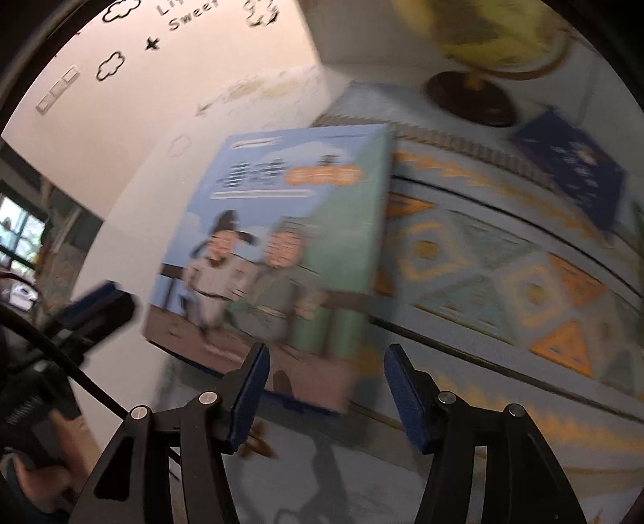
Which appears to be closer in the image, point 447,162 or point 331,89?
point 447,162

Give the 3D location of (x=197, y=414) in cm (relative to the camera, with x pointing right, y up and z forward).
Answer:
(-4.0, -4.1, 6.4)

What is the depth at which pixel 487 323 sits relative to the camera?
0.143m

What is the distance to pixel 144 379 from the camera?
0.196 meters

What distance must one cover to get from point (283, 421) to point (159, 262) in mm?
227

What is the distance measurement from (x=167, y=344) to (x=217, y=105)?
48.5cm

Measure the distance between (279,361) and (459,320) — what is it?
0.392 feet

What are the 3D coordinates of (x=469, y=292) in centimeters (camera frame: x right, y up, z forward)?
(10.1, -0.5, 15.3)

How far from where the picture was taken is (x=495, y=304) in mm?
145

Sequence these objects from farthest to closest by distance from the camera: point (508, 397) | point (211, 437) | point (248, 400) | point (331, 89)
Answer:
point (331, 89) → point (508, 397) → point (248, 400) → point (211, 437)

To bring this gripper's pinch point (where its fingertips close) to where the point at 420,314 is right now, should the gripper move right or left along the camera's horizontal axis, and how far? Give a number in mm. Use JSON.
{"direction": "right", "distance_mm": 63}

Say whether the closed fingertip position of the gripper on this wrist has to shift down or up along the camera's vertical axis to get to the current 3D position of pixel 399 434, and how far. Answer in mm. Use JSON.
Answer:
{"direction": "down", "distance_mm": 60}

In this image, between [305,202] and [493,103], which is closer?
[305,202]

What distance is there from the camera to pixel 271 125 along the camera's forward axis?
0.921 feet

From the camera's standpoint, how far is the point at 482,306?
0.147 meters

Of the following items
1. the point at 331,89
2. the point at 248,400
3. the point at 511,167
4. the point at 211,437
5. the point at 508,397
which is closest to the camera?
the point at 211,437

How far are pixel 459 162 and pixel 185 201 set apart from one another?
31.7 cm

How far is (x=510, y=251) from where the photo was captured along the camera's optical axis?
15.2cm

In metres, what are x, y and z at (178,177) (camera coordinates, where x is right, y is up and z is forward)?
(-0.222, 0.163, 0.303)

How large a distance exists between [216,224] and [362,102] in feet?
0.786

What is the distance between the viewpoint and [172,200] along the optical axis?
28.3 centimetres

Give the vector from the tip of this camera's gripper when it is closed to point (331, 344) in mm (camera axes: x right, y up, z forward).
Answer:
(2, 5, 0)

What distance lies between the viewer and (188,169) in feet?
0.989

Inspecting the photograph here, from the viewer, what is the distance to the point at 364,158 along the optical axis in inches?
6.39

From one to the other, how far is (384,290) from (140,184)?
1.561ft

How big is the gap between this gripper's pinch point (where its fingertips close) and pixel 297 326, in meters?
0.023

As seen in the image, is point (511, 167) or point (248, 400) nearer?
point (248, 400)
